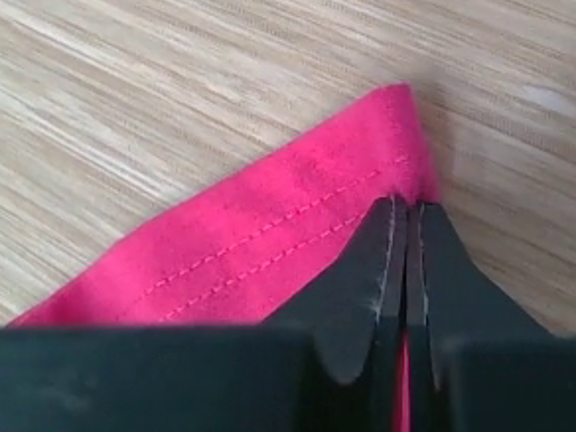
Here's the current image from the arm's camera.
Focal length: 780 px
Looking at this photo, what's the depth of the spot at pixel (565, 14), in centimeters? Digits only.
13.6
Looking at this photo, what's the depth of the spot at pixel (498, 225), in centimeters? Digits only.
14.5
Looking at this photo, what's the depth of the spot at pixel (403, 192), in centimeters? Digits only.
15.0
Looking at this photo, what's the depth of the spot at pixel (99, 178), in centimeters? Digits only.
19.5
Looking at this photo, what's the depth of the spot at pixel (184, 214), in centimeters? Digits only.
18.0
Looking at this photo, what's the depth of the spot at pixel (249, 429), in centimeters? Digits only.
3.5
